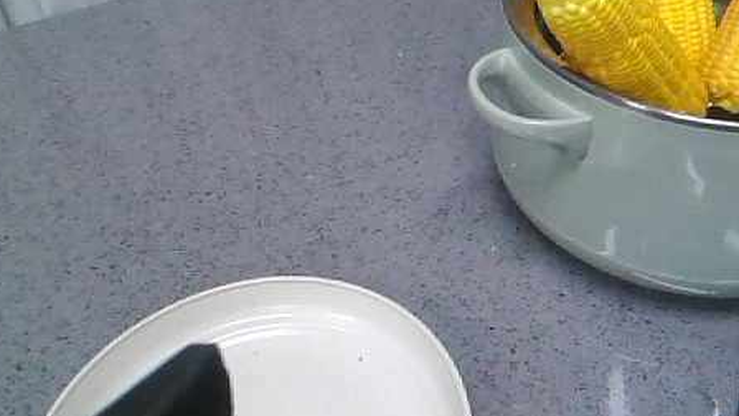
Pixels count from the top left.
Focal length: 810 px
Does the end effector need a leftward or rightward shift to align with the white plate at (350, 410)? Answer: left
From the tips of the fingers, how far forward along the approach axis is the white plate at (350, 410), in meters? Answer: 0.230
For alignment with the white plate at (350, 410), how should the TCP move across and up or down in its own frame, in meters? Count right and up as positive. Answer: -0.064, -0.181
